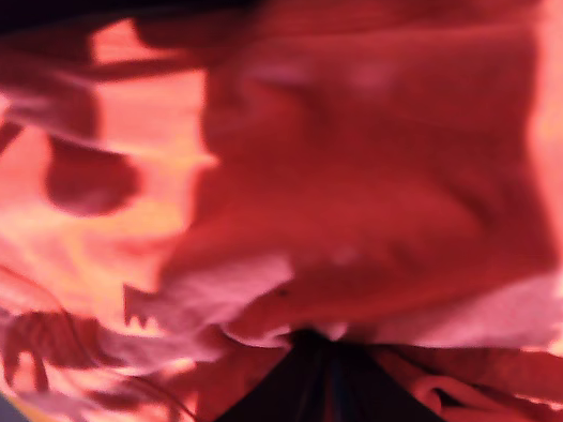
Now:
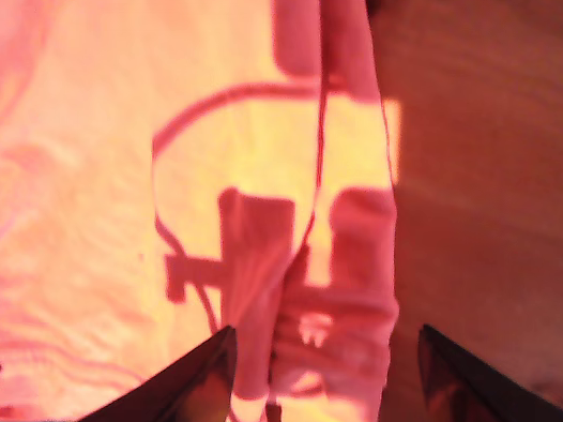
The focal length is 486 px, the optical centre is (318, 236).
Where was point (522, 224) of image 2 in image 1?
out of view
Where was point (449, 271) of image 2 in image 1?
out of view
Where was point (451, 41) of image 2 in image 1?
out of view
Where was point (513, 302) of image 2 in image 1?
out of view
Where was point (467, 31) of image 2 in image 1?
out of view
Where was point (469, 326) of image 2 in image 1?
out of view
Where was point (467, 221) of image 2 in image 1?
out of view
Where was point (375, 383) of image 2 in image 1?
out of view
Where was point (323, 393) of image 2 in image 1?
out of view
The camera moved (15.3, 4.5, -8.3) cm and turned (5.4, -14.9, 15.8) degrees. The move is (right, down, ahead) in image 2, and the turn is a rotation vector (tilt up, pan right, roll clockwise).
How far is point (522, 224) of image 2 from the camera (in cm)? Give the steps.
In image 1: out of view, so can't triangulate
Estimated depth ≈ 13.8 cm
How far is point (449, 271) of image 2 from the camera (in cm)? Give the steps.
In image 1: out of view, so can't triangulate
Estimated depth ≈ 15.0 cm
